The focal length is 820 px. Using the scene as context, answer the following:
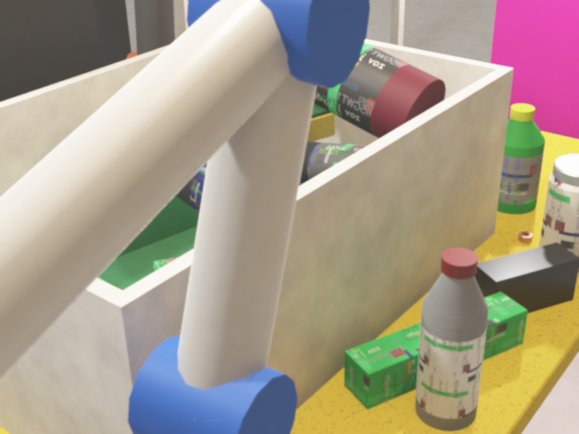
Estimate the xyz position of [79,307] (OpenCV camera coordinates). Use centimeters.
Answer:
(-14.8, 6.4, 57.7)

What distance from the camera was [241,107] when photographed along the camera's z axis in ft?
1.348

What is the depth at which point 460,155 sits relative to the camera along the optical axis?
35.56 inches

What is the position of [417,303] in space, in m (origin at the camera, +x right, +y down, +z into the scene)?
(0.144, 0.097, 0.920)

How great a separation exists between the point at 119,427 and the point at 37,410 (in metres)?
0.117

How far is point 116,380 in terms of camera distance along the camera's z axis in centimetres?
58.4

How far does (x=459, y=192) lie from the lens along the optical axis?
92.9 centimetres

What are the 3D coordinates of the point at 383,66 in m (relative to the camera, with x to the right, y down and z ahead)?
(0.102, -0.163, 0.887)

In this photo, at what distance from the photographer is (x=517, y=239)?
103.9 cm

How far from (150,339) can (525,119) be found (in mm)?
658

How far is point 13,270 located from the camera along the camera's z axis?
32.8 centimetres

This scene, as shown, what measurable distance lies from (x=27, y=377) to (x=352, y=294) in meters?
0.308

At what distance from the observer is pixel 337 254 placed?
2.458 feet

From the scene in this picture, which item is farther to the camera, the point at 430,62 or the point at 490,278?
the point at 430,62

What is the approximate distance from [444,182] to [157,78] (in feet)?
1.802

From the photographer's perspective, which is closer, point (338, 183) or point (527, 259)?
point (338, 183)

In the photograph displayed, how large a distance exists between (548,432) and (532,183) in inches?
35.13

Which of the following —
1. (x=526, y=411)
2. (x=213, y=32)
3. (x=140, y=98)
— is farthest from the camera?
(x=526, y=411)

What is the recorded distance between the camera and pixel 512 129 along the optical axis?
1060 mm

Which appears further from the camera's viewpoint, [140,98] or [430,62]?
[430,62]

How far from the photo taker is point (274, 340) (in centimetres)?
70.5

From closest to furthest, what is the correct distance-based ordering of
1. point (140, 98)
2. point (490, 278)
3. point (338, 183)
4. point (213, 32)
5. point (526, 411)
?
1. point (140, 98)
2. point (213, 32)
3. point (338, 183)
4. point (526, 411)
5. point (490, 278)

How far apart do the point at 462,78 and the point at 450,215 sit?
175 mm
